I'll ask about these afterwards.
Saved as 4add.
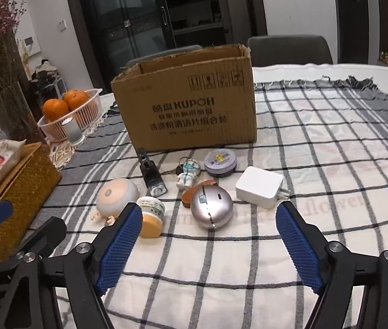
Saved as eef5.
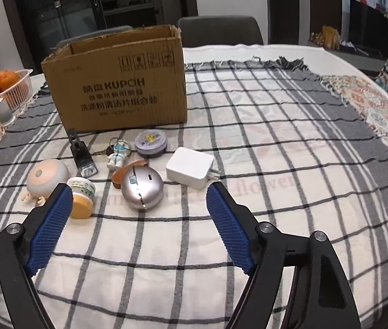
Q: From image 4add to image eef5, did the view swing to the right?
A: Yes.
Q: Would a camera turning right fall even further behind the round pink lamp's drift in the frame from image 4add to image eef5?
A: Yes.
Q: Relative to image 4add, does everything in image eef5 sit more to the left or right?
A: Left.
